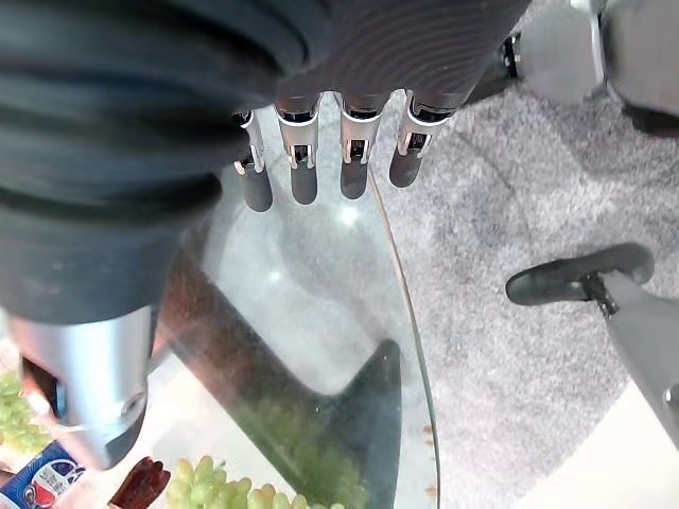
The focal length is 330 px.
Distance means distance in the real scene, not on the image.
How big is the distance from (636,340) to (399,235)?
36.1cm

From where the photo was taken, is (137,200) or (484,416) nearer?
(137,200)

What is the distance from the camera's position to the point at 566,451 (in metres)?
0.724

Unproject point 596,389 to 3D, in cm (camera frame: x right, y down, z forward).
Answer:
(51.8, 22.1, 63.6)

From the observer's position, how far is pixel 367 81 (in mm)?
70

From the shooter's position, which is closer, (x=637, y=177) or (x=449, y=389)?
(x=637, y=177)

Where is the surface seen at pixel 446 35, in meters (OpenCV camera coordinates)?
(0.021, -0.040, 0.056)

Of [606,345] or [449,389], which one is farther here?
[449,389]

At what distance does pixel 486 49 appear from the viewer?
63mm

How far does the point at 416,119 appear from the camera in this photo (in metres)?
0.112

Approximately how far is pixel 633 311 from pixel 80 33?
1.695ft

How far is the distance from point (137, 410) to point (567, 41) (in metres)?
0.321

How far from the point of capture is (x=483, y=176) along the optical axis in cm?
53.5

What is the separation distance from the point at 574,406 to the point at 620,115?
0.535 m

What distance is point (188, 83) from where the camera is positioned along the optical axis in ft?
0.141

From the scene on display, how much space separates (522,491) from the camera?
32.38 inches

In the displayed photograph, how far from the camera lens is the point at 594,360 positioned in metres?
0.612
